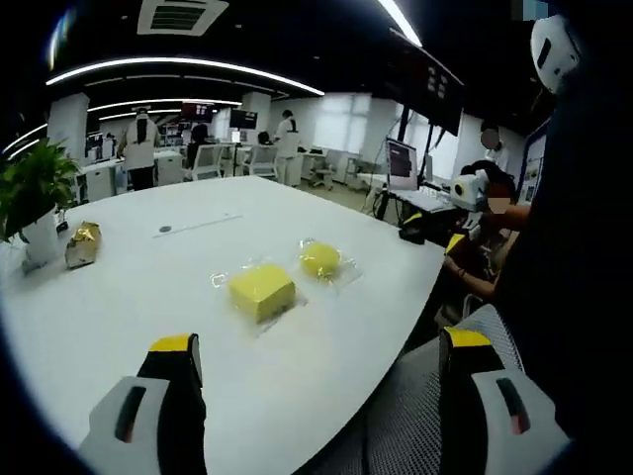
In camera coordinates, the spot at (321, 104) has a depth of 500 cm.
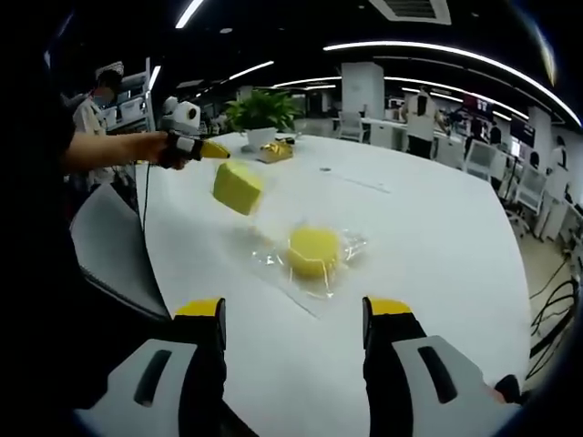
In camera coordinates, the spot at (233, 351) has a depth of 18 cm.
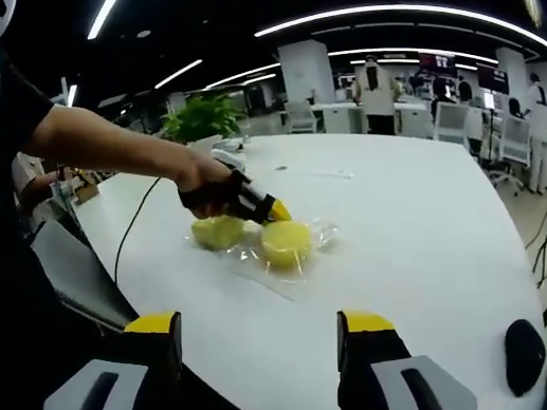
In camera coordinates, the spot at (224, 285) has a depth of 31 cm.
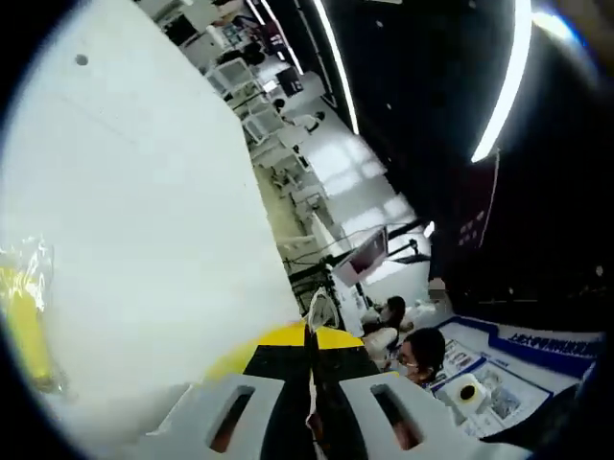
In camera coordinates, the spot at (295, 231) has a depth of 430 cm.
